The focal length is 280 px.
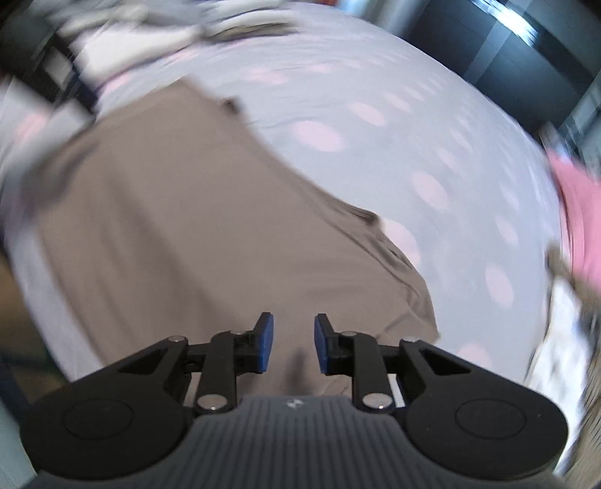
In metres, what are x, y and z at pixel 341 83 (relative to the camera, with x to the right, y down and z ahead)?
(0.094, -0.341, 0.490)

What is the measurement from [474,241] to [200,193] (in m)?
0.37

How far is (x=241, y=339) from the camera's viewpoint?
9.7 cm

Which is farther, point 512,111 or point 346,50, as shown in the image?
point 512,111

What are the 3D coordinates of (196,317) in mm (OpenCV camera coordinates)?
(-77, 51, 209)

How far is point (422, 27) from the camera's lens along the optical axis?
1622 mm

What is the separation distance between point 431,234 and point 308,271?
184mm

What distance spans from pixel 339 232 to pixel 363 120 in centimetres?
26.0

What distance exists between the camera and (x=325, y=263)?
262 millimetres

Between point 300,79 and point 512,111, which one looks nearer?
point 300,79

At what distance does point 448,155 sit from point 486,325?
1.138 feet

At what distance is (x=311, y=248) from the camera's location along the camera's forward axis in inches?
10.47

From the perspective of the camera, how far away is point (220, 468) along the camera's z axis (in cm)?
3.7

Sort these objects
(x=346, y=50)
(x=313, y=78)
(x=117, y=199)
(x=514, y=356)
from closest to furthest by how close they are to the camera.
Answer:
1. (x=117, y=199)
2. (x=514, y=356)
3. (x=313, y=78)
4. (x=346, y=50)

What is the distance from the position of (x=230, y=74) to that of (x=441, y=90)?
74.5cm

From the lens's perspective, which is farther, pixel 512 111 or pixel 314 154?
pixel 512 111

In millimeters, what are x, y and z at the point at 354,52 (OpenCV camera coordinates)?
(173, -586, 660)

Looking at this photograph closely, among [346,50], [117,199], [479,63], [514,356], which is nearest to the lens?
[117,199]

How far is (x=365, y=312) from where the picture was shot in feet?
0.81

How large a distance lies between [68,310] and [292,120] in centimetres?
35.6

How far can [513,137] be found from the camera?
0.83m

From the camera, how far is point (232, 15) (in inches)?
16.93

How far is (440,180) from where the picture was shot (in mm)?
409
